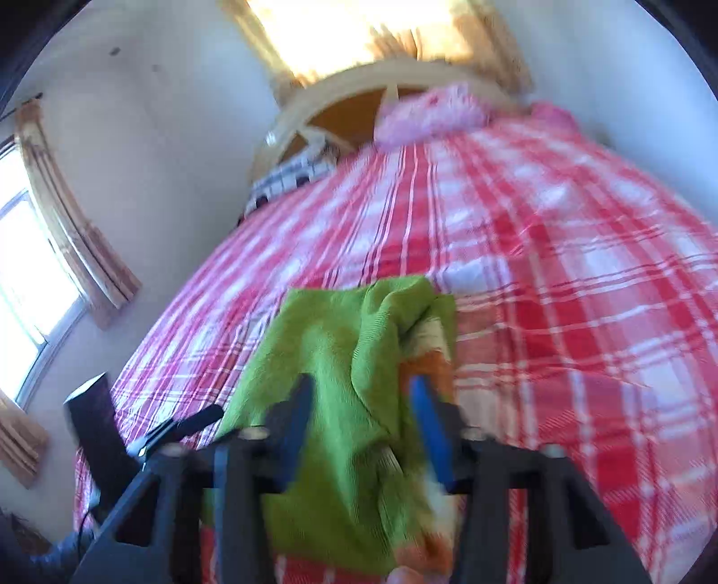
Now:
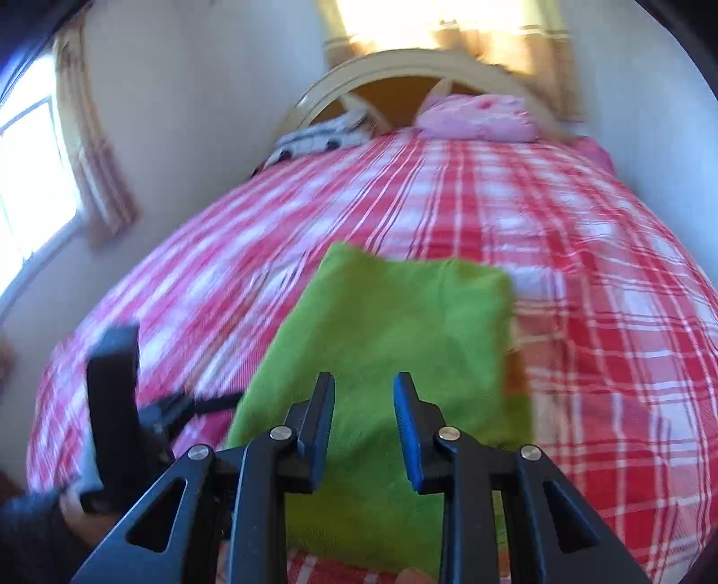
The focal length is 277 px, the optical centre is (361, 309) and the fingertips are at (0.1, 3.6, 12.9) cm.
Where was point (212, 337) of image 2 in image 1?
[209, 390]
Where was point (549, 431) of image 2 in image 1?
[496, 427]
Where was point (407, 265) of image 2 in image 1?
[348, 295]
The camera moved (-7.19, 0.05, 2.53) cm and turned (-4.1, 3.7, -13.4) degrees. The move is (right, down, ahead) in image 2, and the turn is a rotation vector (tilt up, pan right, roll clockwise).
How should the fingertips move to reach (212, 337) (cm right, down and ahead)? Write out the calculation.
Match in image 1: (209, 390)
Lens distortion: too large to triangulate
Estimated depth ≈ 31.8 cm
Right of the camera ≈ -19.1 cm
Down from the camera ≈ 3.5 cm
Offset = (right, down, depth) - fingertips = (-19.1, 3.5, 31.8) - (0.1, 3.6, 12.9) = (-19.2, -0.1, 18.9) cm
Between the fingers? no
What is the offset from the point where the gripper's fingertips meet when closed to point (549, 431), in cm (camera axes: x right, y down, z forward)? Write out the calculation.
Match in image 1: (496, 427)
Lens distortion: too large to triangulate
Estimated depth ≈ 14.7 cm
Right of the camera ≈ 13.3 cm
Down from the camera ≈ 8.6 cm
Offset = (right, down, depth) - fingertips = (13.3, 8.6, 14.7) - (0.1, 3.6, 12.9) = (13.2, 5.0, 1.8) cm
Between the fingers? no
